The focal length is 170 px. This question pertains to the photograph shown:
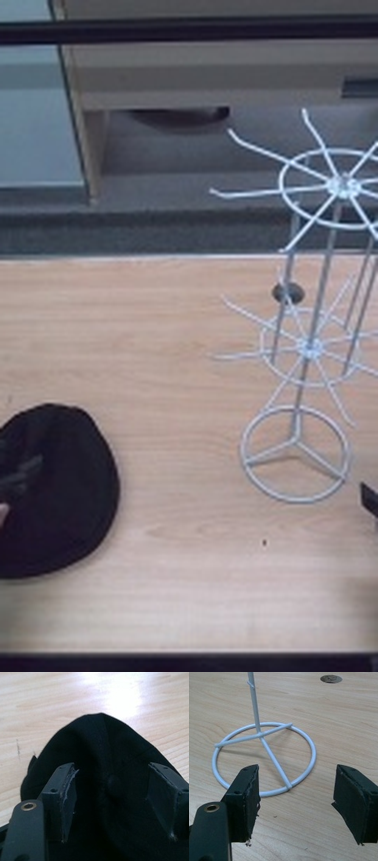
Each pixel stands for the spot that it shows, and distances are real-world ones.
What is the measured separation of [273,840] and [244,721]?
0.20 m

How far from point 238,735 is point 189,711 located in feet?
0.44

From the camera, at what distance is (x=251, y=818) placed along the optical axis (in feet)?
0.27

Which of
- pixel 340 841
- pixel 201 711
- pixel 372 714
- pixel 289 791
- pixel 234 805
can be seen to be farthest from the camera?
pixel 201 711

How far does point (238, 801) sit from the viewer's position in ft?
0.23

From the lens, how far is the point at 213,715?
0.30 meters

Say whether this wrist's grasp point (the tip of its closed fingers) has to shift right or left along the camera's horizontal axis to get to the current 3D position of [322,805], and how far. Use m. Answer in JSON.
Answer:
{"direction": "right", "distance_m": 0.032}

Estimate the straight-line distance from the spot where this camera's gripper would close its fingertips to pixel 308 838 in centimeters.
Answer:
7.3

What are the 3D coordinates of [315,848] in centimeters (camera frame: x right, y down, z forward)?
(2.8, 7.1, 14.8)

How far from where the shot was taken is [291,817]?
6.62 inches

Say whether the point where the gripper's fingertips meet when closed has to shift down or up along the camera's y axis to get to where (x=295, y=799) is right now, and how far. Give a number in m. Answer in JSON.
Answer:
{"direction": "down", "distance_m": 0.029}

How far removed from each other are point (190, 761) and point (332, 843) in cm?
20.0

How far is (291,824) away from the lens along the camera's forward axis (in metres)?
0.16

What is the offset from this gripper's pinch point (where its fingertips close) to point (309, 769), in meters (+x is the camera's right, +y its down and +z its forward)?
(0.022, -0.003, 0.090)

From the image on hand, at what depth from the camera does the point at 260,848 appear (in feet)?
0.49

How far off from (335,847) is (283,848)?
0.148 feet

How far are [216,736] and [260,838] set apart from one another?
0.576ft

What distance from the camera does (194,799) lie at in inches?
7.33

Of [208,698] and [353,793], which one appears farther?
[208,698]

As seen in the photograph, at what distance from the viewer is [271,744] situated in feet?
0.80

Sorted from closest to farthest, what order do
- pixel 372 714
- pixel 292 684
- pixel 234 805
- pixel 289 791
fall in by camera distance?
pixel 234 805 → pixel 289 791 → pixel 372 714 → pixel 292 684

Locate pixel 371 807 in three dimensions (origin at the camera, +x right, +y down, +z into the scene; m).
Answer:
(0.036, 0.017, 0.071)

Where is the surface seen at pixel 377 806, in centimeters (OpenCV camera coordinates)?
(3.9, 1.7, 7.1)

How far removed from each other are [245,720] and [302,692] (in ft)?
0.45

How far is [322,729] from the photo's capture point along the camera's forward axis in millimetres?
261

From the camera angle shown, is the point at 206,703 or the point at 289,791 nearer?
the point at 289,791

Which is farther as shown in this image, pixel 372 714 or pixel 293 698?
pixel 293 698
